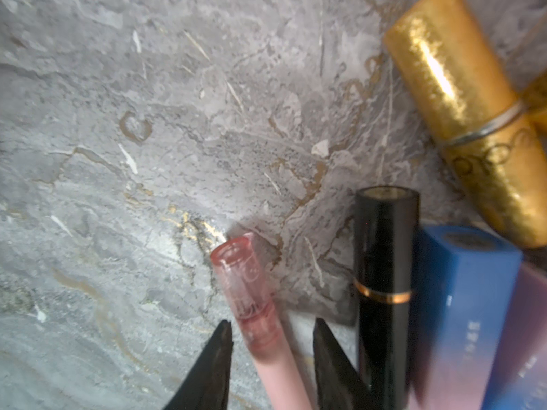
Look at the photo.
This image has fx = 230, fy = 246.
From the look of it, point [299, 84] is 8.0 cm from the camera.
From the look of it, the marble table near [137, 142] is 9.7 cm from the camera.
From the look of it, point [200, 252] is 10.7 cm from the camera.
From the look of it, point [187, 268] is 11.1 cm from the camera.
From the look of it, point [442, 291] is 7.1 cm from the camera.
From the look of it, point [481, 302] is 6.9 cm from the camera.
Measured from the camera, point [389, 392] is 8.3 cm away.
